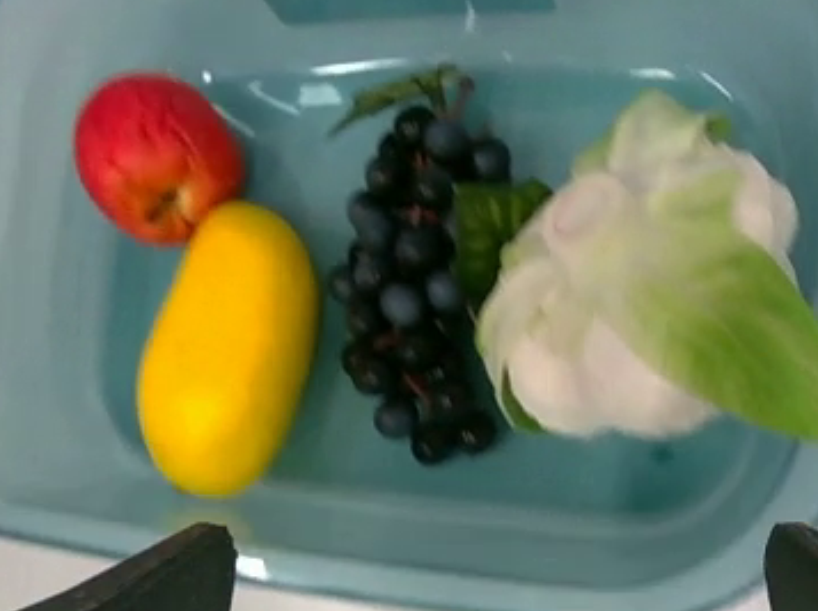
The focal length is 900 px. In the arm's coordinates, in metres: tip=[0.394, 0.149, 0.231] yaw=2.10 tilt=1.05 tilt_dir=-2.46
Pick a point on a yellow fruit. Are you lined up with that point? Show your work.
Yellow fruit: pixel (232, 342)
Spot straight below the gripper: (624, 554)
Offset right in the picture ≈ -0.149 m
Offset up in the picture ≈ 0.080 m
Picture right, in the arm's axes = (cos(yaw), sin(yaw)) = (cos(2.10), sin(2.10)) = (-0.505, 0.863)
Picture up, in the arm's axes = (-sin(yaw), cos(yaw)) = (-0.863, -0.505)
Move = offset right · picture right + offset up · picture up = -0.149 · (-0.505, 0.863) + 0.080 · (-0.863, -0.505) = (0.006, -0.169) m
New position = tip + move = (0.394, 0.149) + (0.006, -0.169) = (0.400, -0.020) m
Length of the move = √(0.006² + (-0.169)²) = 0.169 m
Lined up (within 0.02 m)? 0.169 ≥ 0.02, so no
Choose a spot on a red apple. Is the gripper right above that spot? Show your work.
Red apple: pixel (156, 154)
Spot straight below the gripper: (624, 554)
Offset right in the picture ≈ -0.182 m
Offset up in the picture ≈ 0.156 m
Picture right, in the arm's axes = (cos(yaw), sin(yaw)) = (cos(2.10), sin(2.10)) = (-0.505, 0.863)
Picture up, in the arm's axes = (-sin(yaw), cos(yaw)) = (-0.863, -0.505)
Move = offset right · picture right + offset up · picture up = -0.182 · (-0.505, 0.863) + 0.156 · (-0.863, -0.505) = (-0.043, -0.236) m
New position = tip + move = (0.394, 0.149) + (-0.043, -0.236) = (0.351, -0.087) m
Length of the move = √((-0.043)² + (-0.236)²) = 0.240 m
Lined up (within 0.02 m)? 0.240 ≥ 0.02, so no
